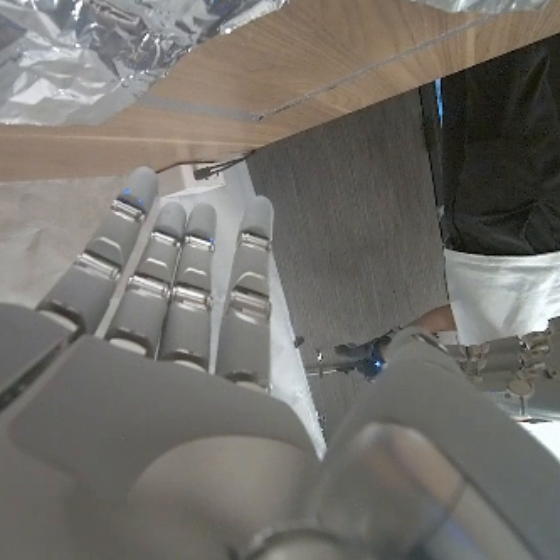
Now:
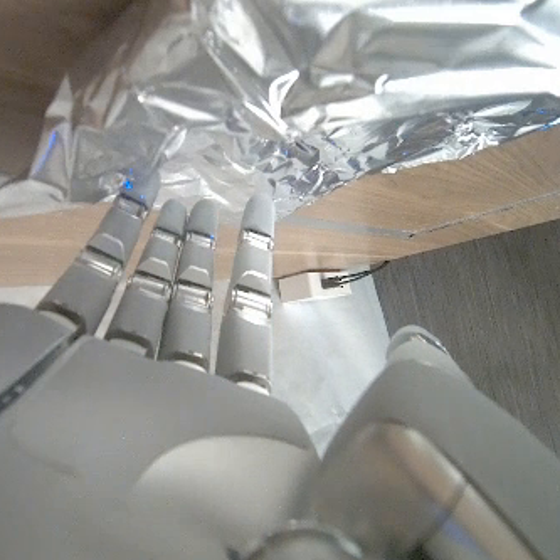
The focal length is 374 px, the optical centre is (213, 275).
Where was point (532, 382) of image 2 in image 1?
[383, 252]
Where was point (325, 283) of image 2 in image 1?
[197, 174]
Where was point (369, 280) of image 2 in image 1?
[241, 169]
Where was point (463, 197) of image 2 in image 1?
[286, 72]
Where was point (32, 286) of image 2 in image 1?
out of view
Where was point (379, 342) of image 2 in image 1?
hidden
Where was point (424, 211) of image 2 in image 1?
[258, 88]
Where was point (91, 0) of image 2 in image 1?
out of view
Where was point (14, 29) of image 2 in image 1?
out of view
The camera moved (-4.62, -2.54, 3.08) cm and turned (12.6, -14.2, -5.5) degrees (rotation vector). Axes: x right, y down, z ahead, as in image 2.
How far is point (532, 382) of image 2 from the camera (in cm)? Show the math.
Match in image 1: (383, 252)
Lens distortion: small, but non-square pixels can throw off triangulation
Estimated depth ≈ 141.7 cm
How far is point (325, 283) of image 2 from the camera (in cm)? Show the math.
Match in image 1: (197, 174)
Lens distortion: small, but non-square pixels can throw off triangulation
Estimated depth ≈ 67.4 cm
